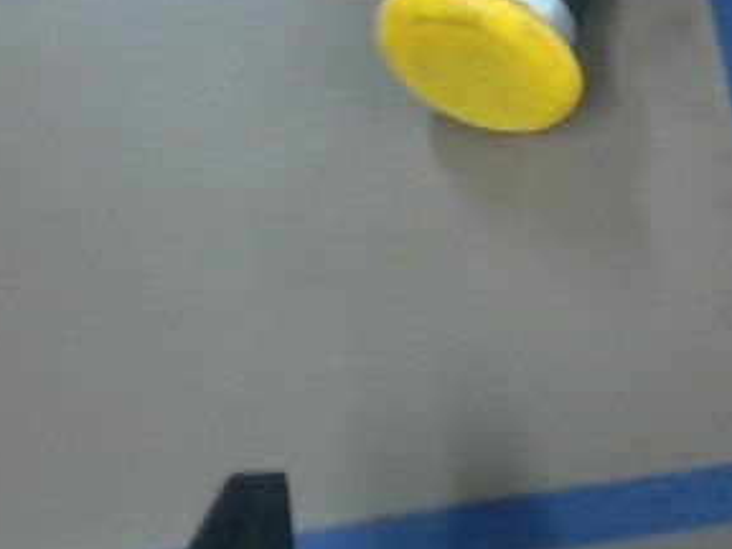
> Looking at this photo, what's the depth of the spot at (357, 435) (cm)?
21.3
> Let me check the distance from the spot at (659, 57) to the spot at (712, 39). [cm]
1.2
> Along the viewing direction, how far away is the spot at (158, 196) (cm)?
23.7
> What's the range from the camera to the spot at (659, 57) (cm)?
23.1
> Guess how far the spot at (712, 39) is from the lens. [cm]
23.0
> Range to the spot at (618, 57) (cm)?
23.3
